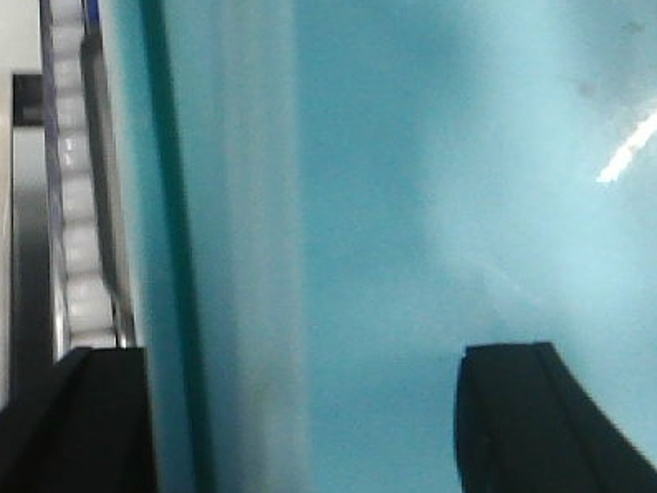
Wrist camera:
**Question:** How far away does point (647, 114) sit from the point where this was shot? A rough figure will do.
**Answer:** Its depth is about 22 centimeters.

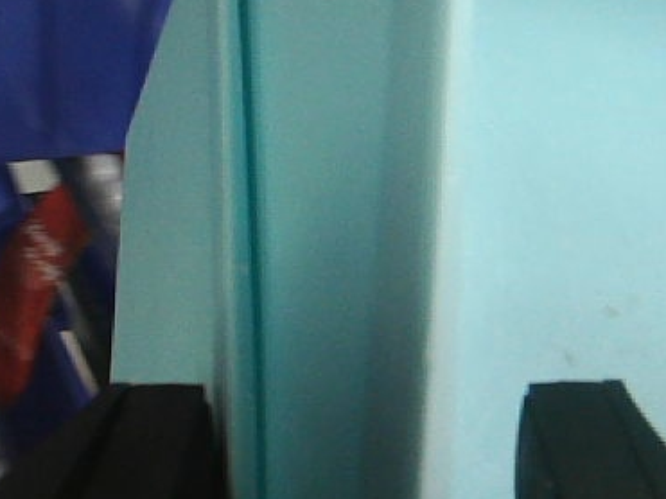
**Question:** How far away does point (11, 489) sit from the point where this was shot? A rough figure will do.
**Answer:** Its depth is about 9 centimeters.

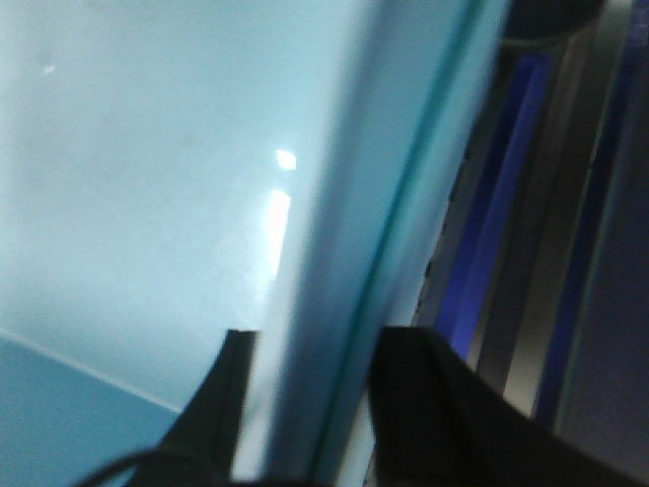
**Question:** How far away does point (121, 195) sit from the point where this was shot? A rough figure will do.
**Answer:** Its depth is about 23 centimeters.

